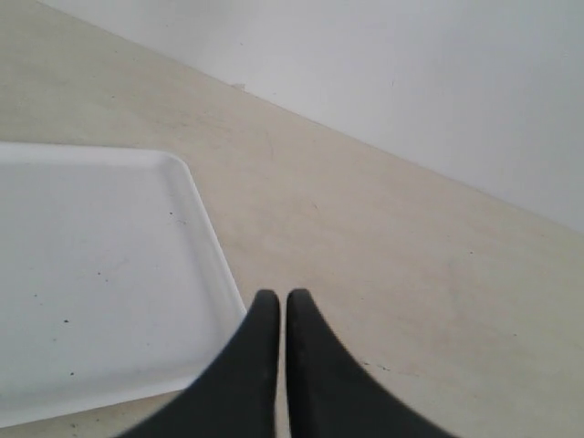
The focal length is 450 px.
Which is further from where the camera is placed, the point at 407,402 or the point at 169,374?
the point at 407,402

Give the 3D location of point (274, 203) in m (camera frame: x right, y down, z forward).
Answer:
(-0.017, 0.003, 0.475)

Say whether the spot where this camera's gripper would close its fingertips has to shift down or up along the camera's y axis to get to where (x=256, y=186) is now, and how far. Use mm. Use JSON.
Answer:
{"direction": "up", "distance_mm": 46}

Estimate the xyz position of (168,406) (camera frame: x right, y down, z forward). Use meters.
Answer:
(-0.018, 0.030, 0.066)

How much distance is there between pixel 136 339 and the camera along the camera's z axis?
0.986 ft

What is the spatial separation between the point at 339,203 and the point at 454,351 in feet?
0.647

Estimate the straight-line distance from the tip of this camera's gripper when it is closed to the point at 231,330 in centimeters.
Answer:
22.2

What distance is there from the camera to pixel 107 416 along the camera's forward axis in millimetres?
256

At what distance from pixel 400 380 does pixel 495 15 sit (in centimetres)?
43.1

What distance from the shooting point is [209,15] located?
2.104ft

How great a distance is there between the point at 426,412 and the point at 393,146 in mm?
406

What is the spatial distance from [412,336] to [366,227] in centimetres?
14.1

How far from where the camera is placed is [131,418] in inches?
10.20

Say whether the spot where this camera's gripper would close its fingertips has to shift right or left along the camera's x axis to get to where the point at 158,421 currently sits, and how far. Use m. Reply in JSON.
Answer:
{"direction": "left", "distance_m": 0.018}

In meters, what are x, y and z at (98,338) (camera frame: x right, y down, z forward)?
(-0.124, 0.089, 0.293)

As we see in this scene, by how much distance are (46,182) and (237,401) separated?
386 mm

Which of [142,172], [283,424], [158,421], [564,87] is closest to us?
[158,421]

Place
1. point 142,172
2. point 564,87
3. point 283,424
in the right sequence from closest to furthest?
1. point 283,424
2. point 142,172
3. point 564,87

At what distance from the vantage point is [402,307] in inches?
16.03

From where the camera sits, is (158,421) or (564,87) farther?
(564,87)

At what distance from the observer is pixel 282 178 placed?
1.704 ft

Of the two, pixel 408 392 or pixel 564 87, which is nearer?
pixel 408 392

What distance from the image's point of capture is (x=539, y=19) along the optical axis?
1.710 ft

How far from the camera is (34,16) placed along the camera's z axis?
664 mm

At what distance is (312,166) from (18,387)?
388mm

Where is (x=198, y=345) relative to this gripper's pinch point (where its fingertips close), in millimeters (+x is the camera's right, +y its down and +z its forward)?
(-63, 69, 191)

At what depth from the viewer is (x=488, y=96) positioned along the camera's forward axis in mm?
580
